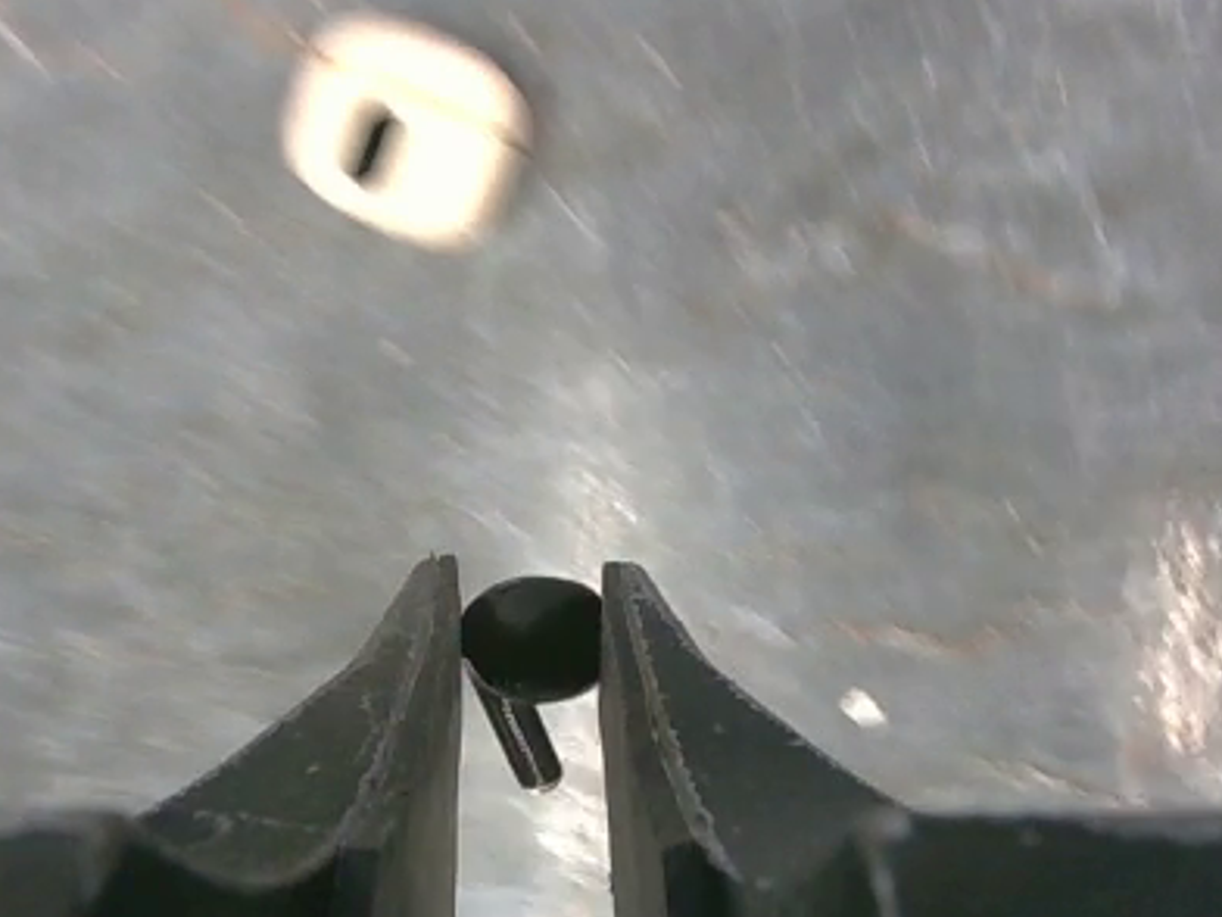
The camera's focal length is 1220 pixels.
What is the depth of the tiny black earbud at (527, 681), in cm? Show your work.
Actual span ≈ 1.1 cm
Edge pixels: (472, 681), (596, 681)
Apparent span = 596 − 472 = 124 px
Distance from the camera = focal length × actual span / apparent span = 1220 × 1.1 / 124 = 10.8 cm
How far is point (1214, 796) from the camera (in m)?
0.237
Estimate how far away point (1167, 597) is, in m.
0.240
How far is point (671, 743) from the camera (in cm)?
9.0
